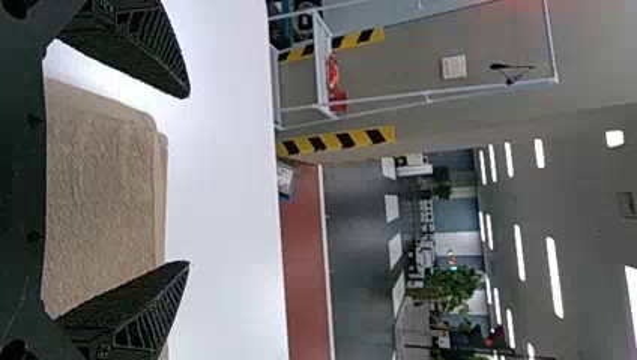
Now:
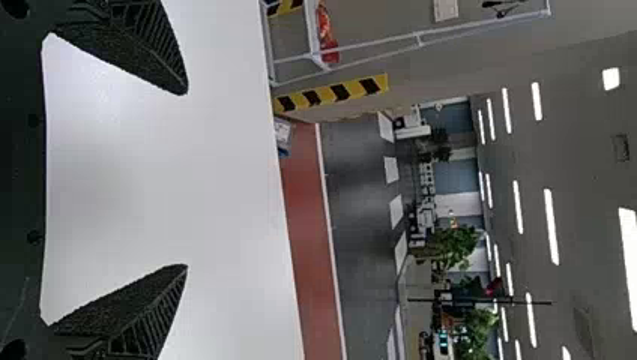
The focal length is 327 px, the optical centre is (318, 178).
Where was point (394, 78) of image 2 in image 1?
[400, 131]
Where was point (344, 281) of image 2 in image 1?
[339, 327]
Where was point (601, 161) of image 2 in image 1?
[606, 216]
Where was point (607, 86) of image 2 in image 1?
[611, 143]
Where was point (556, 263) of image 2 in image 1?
[560, 316]
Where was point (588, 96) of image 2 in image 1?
[592, 151]
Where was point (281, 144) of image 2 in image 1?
[283, 189]
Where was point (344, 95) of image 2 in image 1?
[349, 143]
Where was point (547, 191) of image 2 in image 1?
[550, 239]
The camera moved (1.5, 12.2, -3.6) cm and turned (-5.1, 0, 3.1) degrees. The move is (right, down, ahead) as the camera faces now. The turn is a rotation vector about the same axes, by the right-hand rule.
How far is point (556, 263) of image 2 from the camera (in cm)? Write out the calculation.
Same point in image 1: (560, 316)
Lens distortion: small
Corrected for the turn = (560, 316) rotated by (5.1, 0, -3.1) degrees = (559, 270)
Shift in y = 270 - 263 = 7 px, too small to triangulate
Depth by eye ≈ 538.2 cm
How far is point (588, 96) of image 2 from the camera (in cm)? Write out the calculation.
Same point in image 1: (592, 151)
Lens distortion: small
Corrected for the turn = (592, 151) rotated by (5.1, 0, -3.1) degrees = (593, 106)
Shift in y = 106 - 96 = 10 px
Pixels from centre = 106 - 178 = -72 px
Depth = (focal length × move down - pixels from centre × move ahead) / shift = (327 × 12.2 - (-72) × (-3.6)) / 10 = (3989.4 - 259.2) / 10 = 3730.2 / 10 = 373.0 cm
